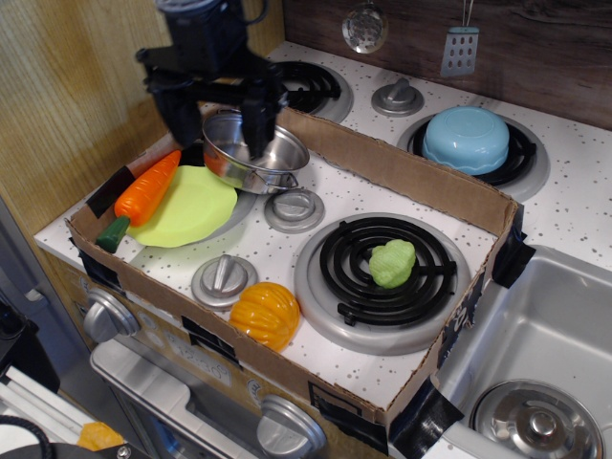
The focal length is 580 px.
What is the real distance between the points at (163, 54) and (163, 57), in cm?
0.5
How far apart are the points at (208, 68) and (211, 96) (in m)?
0.03
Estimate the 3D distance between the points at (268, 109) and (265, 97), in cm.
0.9
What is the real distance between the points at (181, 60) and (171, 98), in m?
0.03
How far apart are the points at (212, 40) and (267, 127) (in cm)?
7.7
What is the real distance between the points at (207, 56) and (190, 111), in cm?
7.0
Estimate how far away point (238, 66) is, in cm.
35.7
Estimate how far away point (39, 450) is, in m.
0.27
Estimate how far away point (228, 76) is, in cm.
35.3
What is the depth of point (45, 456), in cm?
27.1
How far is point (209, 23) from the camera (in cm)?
33.3
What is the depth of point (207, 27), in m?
0.33
